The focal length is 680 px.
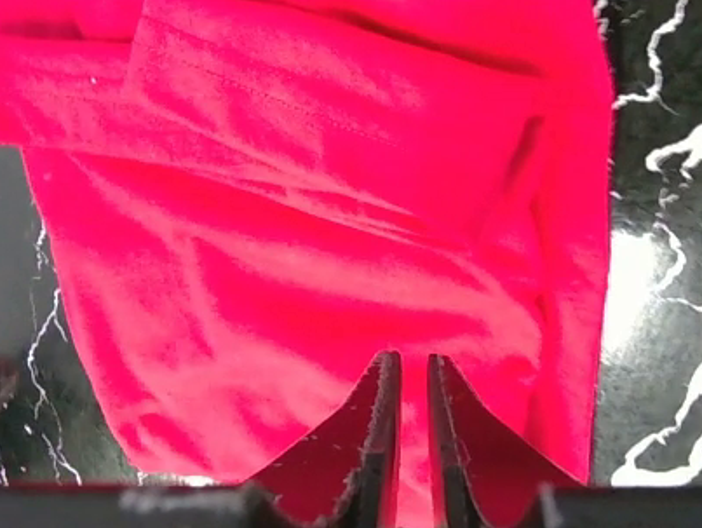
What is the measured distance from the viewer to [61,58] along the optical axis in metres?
0.202

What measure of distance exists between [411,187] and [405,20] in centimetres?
4.0

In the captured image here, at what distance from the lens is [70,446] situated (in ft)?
1.067

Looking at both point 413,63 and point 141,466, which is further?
point 141,466

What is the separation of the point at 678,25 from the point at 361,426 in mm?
121

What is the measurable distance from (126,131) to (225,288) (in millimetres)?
55

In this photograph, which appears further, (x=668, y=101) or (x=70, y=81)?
(x=70, y=81)

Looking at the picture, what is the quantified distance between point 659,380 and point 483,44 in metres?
0.109

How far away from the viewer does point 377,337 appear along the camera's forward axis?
206 millimetres

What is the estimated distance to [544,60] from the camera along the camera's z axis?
0.520ft

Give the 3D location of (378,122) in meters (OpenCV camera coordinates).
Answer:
(0.007, -0.034, 0.165)

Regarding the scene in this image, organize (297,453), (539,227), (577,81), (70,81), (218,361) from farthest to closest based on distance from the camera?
1. (218,361)
2. (70,81)
3. (539,227)
4. (577,81)
5. (297,453)

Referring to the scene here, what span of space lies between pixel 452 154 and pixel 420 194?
1.2 cm

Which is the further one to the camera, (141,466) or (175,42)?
(141,466)

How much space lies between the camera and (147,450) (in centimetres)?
27.7

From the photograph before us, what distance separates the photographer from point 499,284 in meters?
0.184

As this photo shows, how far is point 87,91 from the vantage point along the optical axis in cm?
20.0

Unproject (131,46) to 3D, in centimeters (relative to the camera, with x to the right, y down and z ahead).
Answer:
(-6.0, -6.0, 19.4)

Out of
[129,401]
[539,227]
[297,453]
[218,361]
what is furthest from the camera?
[129,401]

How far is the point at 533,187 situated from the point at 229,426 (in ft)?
0.476

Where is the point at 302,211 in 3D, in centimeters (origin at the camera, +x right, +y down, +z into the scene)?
(-1.4, -1.5, 20.1)

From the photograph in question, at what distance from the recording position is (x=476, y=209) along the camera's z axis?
166 millimetres

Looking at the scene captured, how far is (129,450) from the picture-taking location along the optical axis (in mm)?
280
